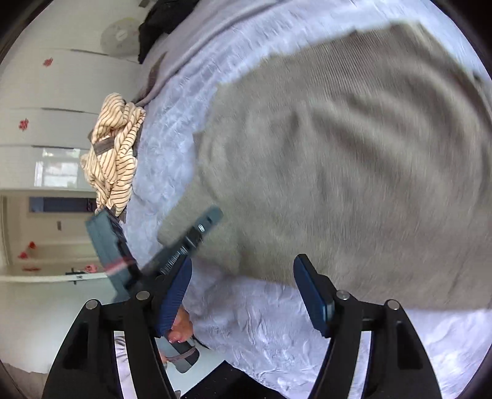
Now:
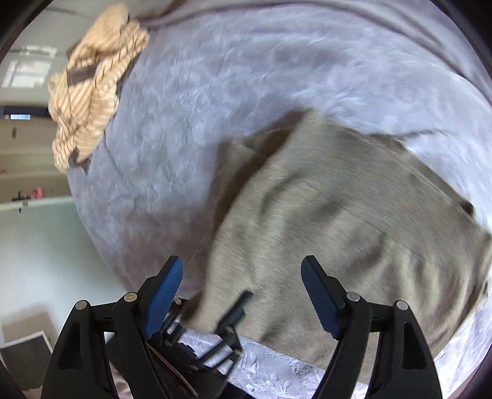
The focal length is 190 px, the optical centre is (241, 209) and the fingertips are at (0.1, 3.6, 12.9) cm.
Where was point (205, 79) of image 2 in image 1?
[178, 115]
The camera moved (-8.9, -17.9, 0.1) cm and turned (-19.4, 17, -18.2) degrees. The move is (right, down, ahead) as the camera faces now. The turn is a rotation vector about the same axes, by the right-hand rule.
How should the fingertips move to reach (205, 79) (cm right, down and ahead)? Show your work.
Same point in image 1: (178, 115)
Lens distortion: too large to triangulate
Depth ~ 23.6 cm
Right of the camera ~ -5.5 cm
Down from the camera ~ -19.9 cm
From the fingertips = (right, down, depth) - fingertips = (-5.5, -19.9, 23.6) - (0.1, 3.6, 12.9) = (-5.6, -23.5, 10.7) cm
Between the fingers? no
